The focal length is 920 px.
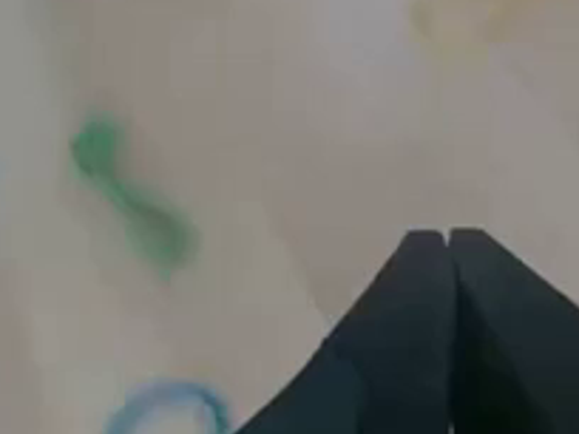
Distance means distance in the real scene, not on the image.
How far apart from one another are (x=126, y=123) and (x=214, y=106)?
39 mm

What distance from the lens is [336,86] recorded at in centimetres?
32.3

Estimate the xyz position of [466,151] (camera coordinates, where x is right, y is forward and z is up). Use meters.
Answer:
(0.056, 0.288, 0.021)

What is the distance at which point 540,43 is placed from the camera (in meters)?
0.294

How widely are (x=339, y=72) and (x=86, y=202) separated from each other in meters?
0.106

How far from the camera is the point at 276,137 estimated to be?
1.060 ft

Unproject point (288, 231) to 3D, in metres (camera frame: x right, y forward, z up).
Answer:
(0.000, 0.304, -0.004)

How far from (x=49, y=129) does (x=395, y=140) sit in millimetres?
150

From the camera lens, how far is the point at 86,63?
38.4 cm

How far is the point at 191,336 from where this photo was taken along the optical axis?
302 millimetres

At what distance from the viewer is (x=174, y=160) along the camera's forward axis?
0.339 meters

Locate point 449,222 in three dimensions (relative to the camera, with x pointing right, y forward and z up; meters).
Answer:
(0.049, 0.279, -0.001)

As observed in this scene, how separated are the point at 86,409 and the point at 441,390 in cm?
25.1

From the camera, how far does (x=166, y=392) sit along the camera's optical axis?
0.972 ft

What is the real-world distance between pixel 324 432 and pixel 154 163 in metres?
0.286

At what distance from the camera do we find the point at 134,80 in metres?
0.367

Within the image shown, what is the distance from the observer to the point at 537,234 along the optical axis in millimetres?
266
